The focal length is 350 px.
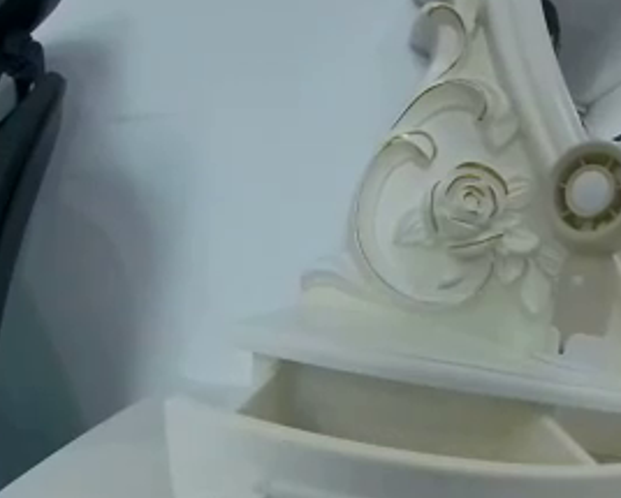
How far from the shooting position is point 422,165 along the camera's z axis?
277 mm

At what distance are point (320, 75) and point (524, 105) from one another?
17.8 centimetres

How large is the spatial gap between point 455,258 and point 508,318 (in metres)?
0.068

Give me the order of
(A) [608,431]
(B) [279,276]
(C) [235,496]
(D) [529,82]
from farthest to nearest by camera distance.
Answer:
(B) [279,276] → (D) [529,82] → (A) [608,431] → (C) [235,496]

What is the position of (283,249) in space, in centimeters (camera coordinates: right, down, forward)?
(-2.4, 0.0, 33.3)

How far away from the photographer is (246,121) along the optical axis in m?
0.351

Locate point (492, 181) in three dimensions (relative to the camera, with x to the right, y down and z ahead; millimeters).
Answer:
(131, -58, 253)

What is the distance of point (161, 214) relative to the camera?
0.363 meters

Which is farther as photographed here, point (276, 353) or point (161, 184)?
point (161, 184)

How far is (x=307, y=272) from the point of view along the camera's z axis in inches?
11.49

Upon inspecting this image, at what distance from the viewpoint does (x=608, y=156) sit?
177 mm

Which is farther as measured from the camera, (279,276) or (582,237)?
(279,276)

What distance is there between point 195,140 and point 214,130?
0.065ft

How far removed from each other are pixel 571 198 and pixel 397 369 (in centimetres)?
16.7

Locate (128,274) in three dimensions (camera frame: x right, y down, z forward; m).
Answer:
(-0.186, 0.016, 0.367)

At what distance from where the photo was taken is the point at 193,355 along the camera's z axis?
347mm

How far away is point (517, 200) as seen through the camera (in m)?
0.258

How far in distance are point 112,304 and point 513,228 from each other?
15.33 inches

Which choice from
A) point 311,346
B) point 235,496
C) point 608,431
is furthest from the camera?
point 608,431

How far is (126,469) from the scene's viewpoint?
192 mm

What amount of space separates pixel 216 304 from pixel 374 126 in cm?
21.4

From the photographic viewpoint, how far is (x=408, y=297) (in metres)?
0.268

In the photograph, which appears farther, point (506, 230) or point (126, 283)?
point (126, 283)
